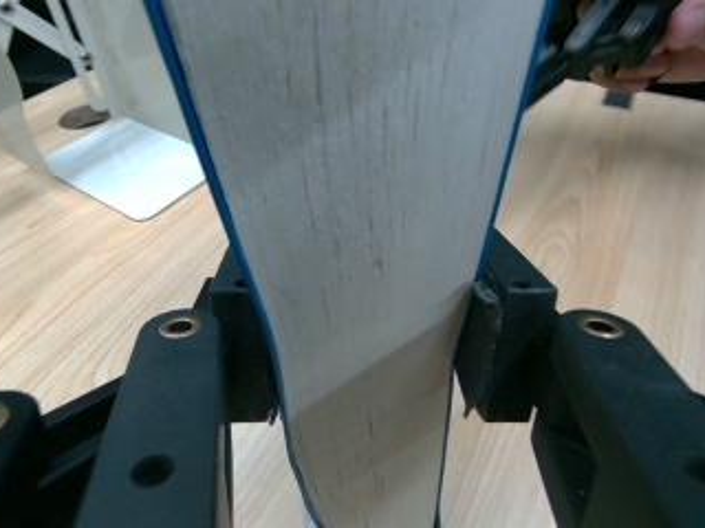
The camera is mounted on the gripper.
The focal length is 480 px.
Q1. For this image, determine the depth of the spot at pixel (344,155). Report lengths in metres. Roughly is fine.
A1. 0.06 metres

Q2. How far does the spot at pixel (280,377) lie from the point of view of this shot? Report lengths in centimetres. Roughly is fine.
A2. 8 centimetres

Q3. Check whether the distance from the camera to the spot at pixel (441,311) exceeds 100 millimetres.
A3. no

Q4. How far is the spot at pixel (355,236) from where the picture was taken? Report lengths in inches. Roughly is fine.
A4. 3 inches

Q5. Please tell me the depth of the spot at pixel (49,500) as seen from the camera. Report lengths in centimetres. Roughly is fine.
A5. 6 centimetres

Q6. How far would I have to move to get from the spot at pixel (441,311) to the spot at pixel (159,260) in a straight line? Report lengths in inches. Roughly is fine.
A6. 9 inches

